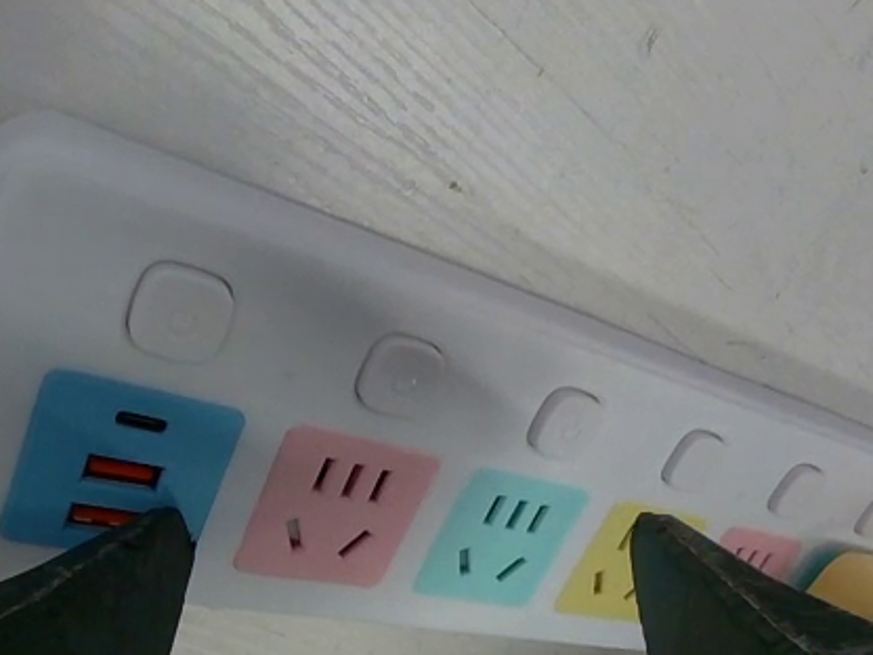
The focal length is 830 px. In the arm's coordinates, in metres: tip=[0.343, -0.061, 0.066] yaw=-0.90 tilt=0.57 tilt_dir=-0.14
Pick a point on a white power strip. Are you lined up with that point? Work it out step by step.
White power strip: at (448, 441)
Where the gripper would land: (369, 481)
Offset right in the picture: about 0.017 m
Offset up in the picture: about 0.006 m
Picture right, in the arm's axes = (cos(yaw), sin(yaw)) = (cos(-0.90), sin(-0.90)) = (0.622, -0.783)
Picture up, in the arm's axes = (-sin(yaw), cos(yaw)) = (0.783, 0.622)
Move = offset right * picture right + offset up * picture up = 0.017 * (0.622, -0.783) + 0.006 * (0.783, 0.622) = (0.015, -0.010) m
New position = tip + move = (0.343, -0.061) + (0.015, -0.010) = (0.358, -0.071) m
Length of the move = sqrt(0.015^2 + (-0.010)^2) = 0.018 m
Lined up (within 0.02 m)? 0.018 < 0.02, so yes
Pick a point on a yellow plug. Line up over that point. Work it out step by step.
Yellow plug: at (867, 586)
Where the gripper would land: (369, 481)
Offset right in the picture: about 0.143 m
Offset up in the picture: about -0.063 m
Picture right, in the arm's axes = (cos(yaw), sin(yaw)) = (cos(-0.90), sin(-0.90)) = (0.622, -0.783)
Picture up, in the arm's axes = (-sin(yaw), cos(yaw)) = (0.783, 0.622)
Move = offset right * picture right + offset up * picture up = 0.143 * (0.622, -0.783) + (-0.063) * (0.783, 0.622) = (0.040, -0.151) m
New position = tip + move = (0.343, -0.061) + (0.040, -0.151) = (0.383, -0.212) m
Length of the move = sqrt(0.040^2 + (-0.151)^2) = 0.156 m
Lined up before the move (within 0.02 m)? 0.156 >= 0.02, so no
